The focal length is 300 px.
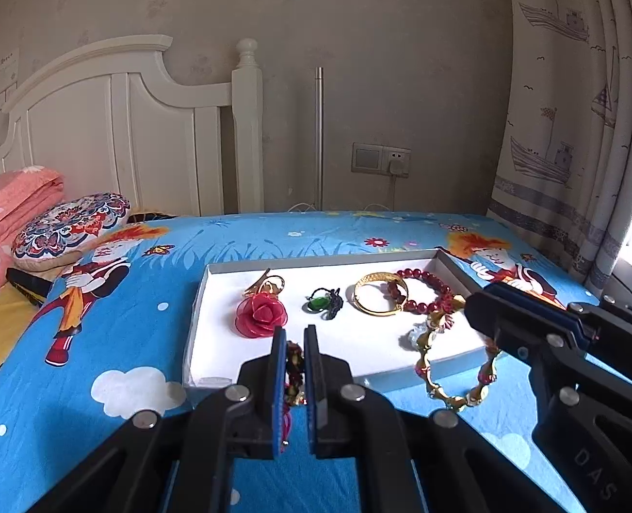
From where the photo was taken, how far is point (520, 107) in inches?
20.13

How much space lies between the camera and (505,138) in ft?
1.91

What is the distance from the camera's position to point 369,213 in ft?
1.87

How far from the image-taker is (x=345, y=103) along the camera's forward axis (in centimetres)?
76.9

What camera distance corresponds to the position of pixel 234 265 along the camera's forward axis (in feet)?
1.05

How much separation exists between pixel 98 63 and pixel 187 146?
1.620 feet

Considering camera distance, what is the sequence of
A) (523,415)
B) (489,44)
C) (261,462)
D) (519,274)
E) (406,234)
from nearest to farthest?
1. (261,462)
2. (523,415)
3. (519,274)
4. (406,234)
5. (489,44)

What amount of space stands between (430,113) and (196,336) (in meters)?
0.84

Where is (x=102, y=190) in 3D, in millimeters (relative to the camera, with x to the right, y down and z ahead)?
(-764, -243, 858)

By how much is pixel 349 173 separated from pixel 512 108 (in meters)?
0.51

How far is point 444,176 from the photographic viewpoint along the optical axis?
0.84 m

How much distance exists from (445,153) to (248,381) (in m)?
0.91

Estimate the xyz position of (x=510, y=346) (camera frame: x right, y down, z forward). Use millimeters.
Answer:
(77, 35, 96)

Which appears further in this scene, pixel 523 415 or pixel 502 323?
pixel 523 415

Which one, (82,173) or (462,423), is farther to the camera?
(82,173)

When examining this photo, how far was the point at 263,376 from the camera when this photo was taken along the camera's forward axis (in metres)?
0.09

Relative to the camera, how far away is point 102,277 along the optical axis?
1.069 feet

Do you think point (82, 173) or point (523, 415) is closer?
point (523, 415)

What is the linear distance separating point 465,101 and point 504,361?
2.618 feet

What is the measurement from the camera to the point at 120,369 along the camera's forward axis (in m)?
0.21

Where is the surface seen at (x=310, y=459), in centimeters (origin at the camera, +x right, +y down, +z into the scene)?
(-0.1, 13.1, 16.1)

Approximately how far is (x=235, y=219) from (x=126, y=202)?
0.45 metres

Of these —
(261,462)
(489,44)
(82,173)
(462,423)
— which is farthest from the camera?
(82,173)
